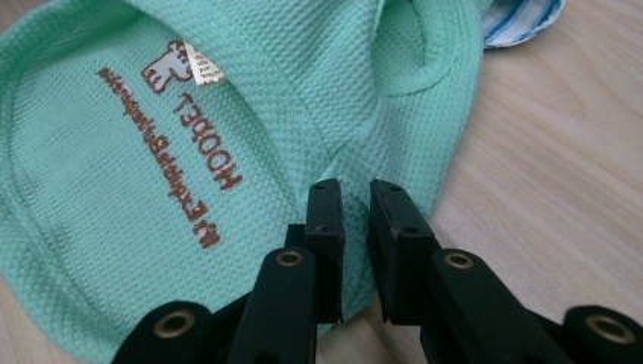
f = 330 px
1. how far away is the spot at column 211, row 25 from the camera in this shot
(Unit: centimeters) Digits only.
10.0
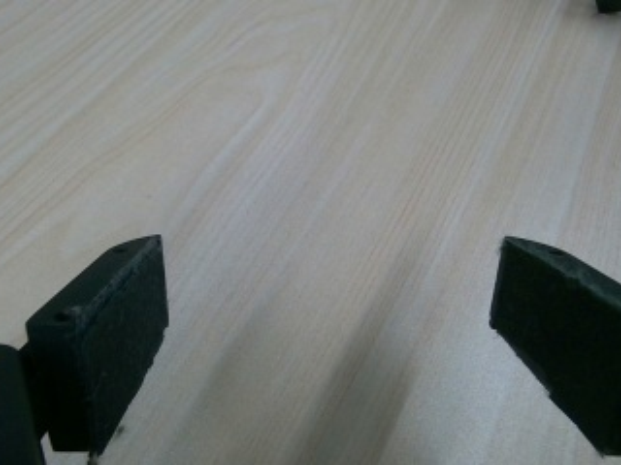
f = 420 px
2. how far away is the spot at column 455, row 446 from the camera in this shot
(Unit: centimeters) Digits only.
12.1
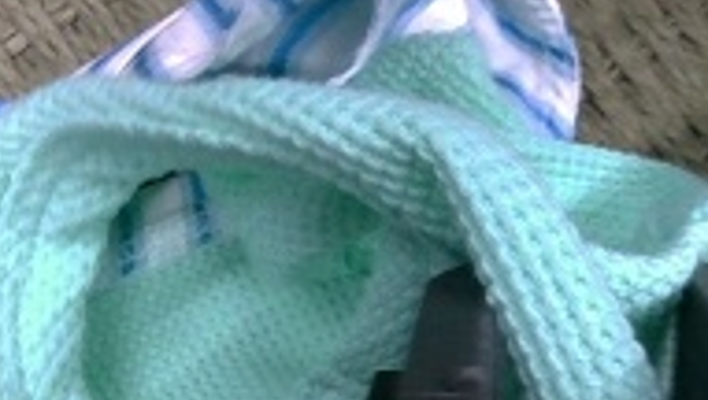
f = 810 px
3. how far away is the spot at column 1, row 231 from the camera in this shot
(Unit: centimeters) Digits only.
11.5
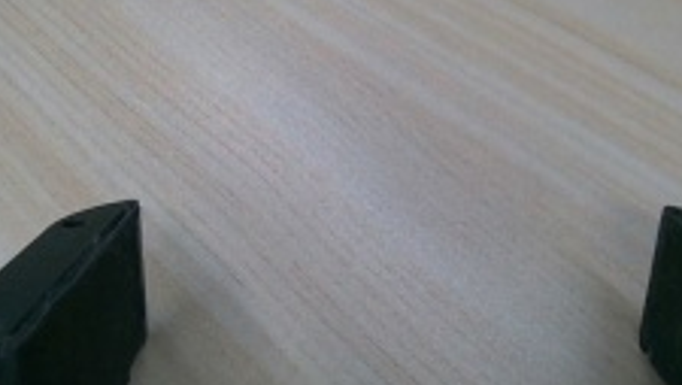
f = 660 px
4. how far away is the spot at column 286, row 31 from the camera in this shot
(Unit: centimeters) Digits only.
13.4
